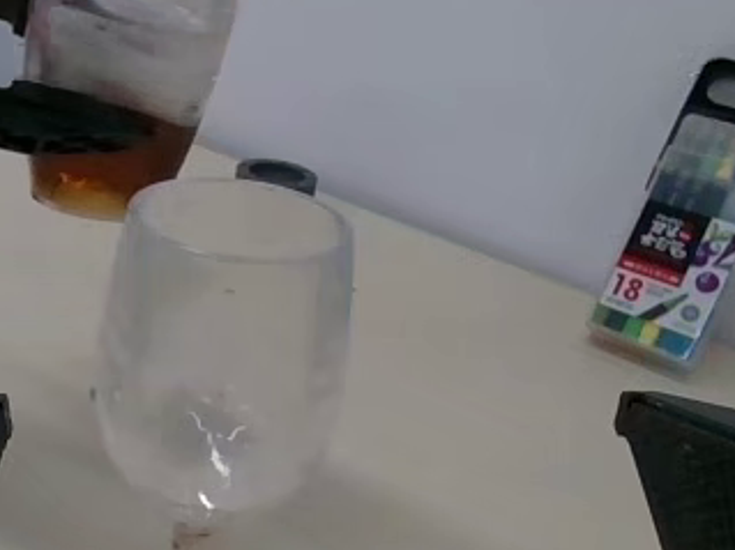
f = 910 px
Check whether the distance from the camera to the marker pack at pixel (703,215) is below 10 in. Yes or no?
No.
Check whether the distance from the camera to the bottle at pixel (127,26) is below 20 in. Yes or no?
Yes.
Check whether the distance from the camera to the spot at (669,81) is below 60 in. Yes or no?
Yes.
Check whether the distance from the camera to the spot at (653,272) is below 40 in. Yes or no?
Yes.
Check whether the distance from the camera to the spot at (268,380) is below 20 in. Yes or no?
Yes.
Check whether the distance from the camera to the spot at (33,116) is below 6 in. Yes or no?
No.
